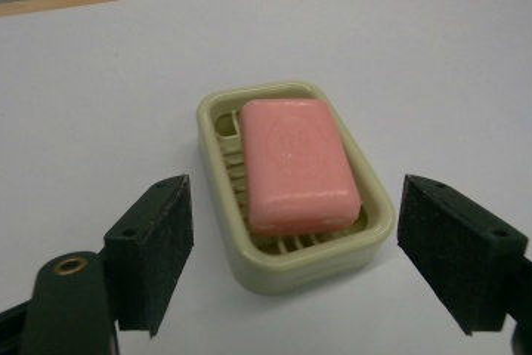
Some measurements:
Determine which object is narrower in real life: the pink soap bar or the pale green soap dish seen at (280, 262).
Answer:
pink soap bar
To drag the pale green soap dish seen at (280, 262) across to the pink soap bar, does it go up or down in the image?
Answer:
up
